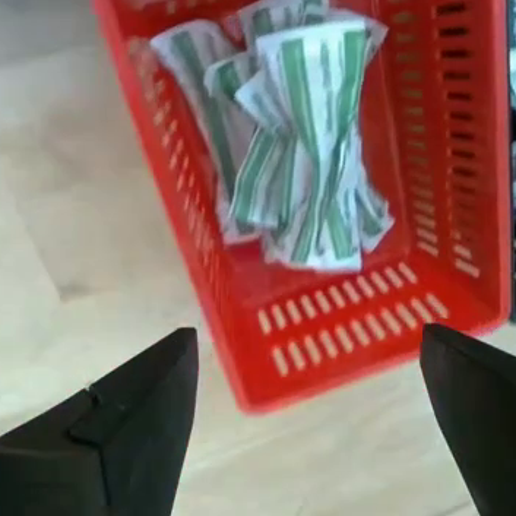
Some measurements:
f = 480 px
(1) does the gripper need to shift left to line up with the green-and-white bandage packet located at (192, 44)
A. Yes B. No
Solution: A. Yes
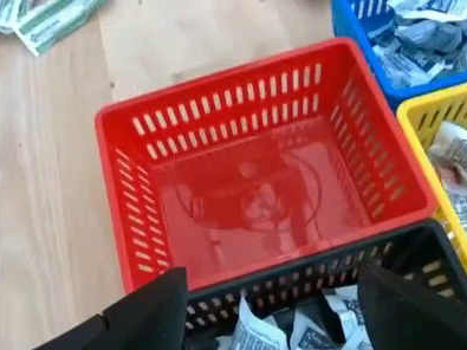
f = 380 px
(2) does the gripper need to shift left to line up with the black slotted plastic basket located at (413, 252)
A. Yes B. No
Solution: B. No
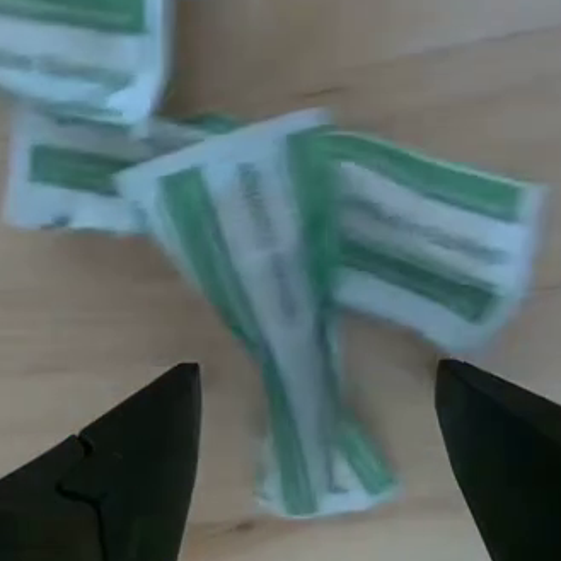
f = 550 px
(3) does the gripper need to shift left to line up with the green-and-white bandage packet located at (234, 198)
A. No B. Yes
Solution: B. Yes
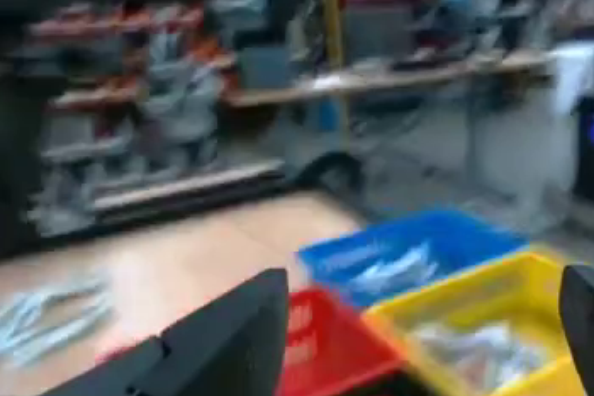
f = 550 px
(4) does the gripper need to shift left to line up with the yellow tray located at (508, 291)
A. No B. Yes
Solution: A. No
